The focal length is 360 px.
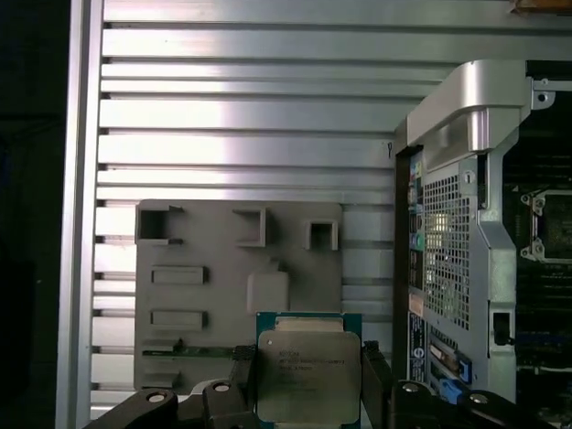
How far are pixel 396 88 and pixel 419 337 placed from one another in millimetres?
265

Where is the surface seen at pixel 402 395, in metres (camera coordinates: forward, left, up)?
(0.107, -0.035, -0.054)

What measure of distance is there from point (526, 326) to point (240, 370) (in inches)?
13.84

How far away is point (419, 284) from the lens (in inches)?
13.35

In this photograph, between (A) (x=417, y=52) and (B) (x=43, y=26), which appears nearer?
(A) (x=417, y=52)

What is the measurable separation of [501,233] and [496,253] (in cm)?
1.6

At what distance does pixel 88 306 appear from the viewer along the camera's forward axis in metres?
0.390

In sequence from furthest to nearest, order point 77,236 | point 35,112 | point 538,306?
point 35,112, point 77,236, point 538,306

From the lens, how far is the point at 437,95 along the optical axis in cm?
26.7

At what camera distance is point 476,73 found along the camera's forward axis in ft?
0.741

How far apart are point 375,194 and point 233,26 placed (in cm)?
24.2

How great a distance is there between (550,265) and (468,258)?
0.615ft

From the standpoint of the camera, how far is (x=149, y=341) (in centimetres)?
37.5

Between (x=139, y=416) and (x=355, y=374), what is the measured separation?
0.087 metres

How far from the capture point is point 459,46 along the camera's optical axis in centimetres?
39.8

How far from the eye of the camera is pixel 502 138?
0.738ft

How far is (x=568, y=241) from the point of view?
364mm

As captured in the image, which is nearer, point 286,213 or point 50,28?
point 286,213

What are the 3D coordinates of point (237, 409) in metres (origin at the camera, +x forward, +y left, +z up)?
(0.095, 0.013, -0.052)

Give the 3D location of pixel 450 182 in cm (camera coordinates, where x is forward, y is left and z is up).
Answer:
(27.8, -12.6, 2.5)

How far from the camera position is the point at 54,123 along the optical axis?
4.046 feet

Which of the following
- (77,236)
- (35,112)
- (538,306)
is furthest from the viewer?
(35,112)
